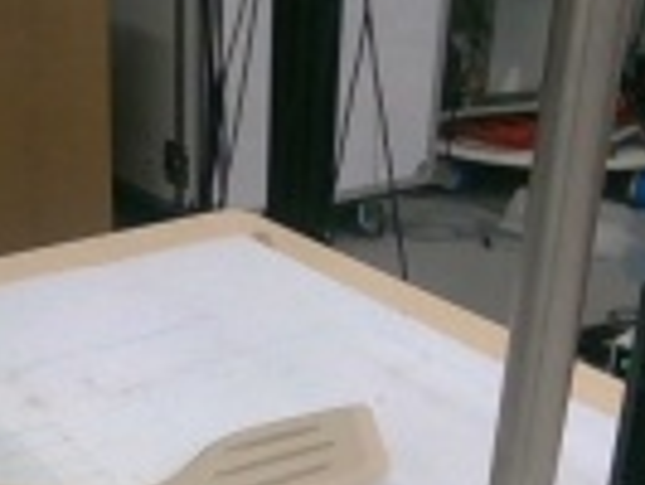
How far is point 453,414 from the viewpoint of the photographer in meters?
0.60

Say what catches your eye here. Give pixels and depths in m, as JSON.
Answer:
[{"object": "spatula", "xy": [196, 477], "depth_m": 0.497}]

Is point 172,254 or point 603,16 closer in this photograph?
point 603,16

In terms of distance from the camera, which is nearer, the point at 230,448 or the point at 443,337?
the point at 230,448

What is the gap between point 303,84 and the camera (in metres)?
1.67

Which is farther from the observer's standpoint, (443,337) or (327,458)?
(443,337)

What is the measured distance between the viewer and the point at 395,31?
8.755 feet

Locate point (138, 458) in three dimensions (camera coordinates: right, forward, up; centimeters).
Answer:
(-9.5, 53.6, -11.2)

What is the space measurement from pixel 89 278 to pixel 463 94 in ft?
10.27

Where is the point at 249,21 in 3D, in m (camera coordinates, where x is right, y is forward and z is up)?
(-0.133, 1.865, 0.381)

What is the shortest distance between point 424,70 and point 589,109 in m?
2.52

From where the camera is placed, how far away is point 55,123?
2201 millimetres

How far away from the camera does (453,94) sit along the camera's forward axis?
3.74 m

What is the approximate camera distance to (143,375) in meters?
0.63

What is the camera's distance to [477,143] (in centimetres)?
350.1

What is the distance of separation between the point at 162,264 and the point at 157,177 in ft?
6.40

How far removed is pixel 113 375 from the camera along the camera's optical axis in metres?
0.63
